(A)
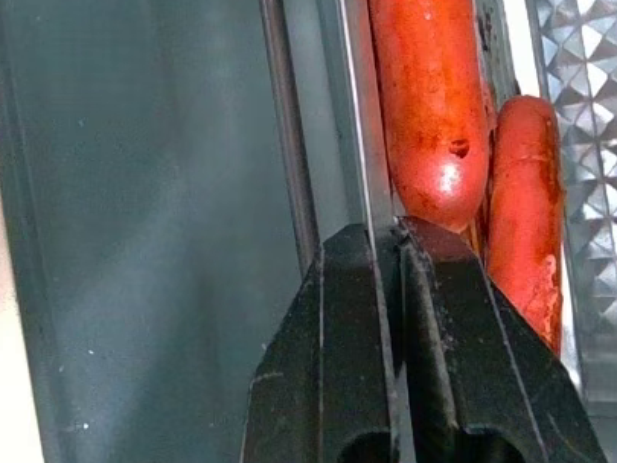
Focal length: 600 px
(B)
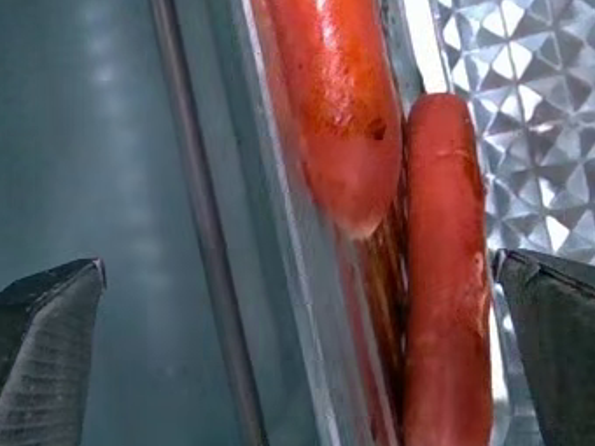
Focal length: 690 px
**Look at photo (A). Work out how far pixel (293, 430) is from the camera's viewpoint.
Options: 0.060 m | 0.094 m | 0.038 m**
0.060 m

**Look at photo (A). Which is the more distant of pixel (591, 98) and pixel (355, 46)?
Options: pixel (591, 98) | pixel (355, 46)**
pixel (591, 98)

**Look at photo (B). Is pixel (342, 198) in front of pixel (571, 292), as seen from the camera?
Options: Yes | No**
No

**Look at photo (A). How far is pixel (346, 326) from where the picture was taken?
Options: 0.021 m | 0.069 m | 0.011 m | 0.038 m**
0.069 m

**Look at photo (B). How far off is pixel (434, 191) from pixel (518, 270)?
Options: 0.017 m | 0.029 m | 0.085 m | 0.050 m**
0.050 m

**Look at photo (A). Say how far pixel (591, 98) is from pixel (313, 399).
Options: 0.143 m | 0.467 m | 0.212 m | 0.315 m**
0.212 m

